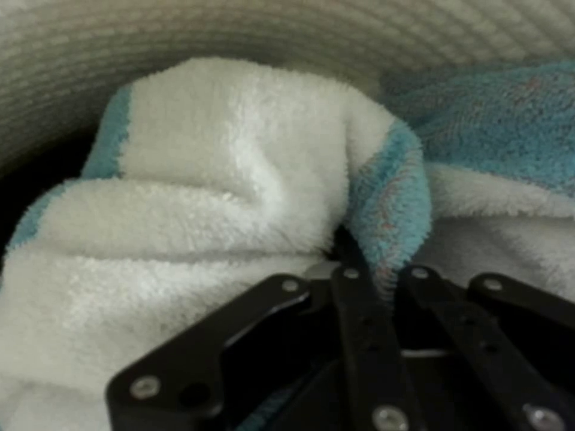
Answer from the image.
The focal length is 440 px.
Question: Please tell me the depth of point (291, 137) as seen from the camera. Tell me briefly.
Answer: Point (291, 137) appears at a camera distance of 14.1 centimetres.

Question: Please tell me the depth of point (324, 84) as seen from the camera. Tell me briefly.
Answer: Point (324, 84) appears at a camera distance of 14.6 centimetres.

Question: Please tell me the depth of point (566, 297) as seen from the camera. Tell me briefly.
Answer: Point (566, 297) appears at a camera distance of 12.8 centimetres.

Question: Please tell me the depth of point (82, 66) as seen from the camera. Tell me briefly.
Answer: Point (82, 66) appears at a camera distance of 16.9 centimetres.

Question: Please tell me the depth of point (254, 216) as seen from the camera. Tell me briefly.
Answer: Point (254, 216) appears at a camera distance of 13.1 centimetres.

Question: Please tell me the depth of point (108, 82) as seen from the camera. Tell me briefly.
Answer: Point (108, 82) appears at a camera distance of 18.4 centimetres.

